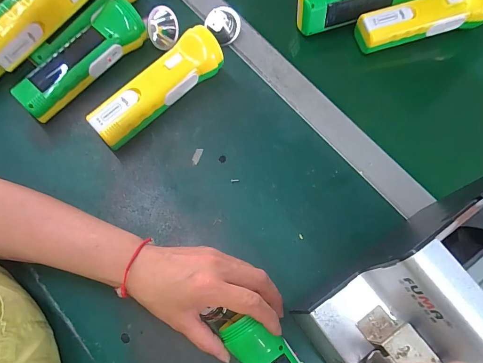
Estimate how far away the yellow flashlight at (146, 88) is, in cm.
35.7
